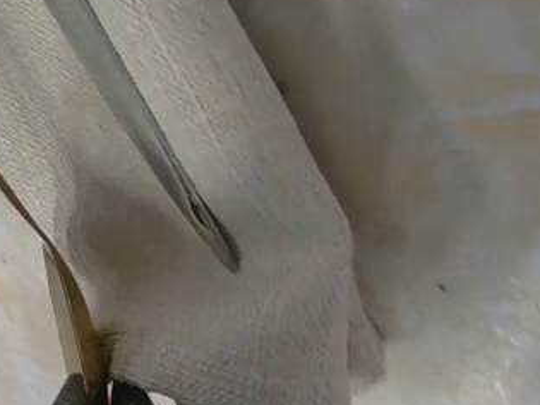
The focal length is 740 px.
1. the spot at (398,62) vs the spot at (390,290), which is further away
Looks like the spot at (390,290).
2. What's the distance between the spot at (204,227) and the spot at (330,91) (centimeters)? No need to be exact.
About 3cm apart.
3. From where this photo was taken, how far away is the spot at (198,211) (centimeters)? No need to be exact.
12cm, roughly.
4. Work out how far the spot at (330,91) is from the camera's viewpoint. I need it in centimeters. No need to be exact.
The depth is 12cm.
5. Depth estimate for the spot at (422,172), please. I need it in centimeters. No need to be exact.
The depth is 12cm.
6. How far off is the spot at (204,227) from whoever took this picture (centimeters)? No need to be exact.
Its depth is about 12cm.
